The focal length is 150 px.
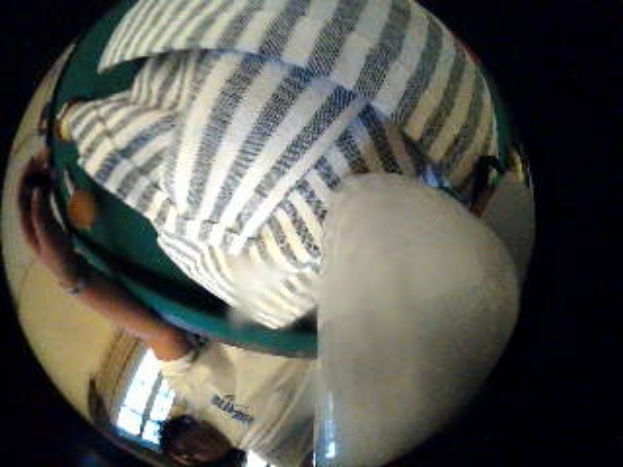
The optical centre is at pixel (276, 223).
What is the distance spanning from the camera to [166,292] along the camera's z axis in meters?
0.16
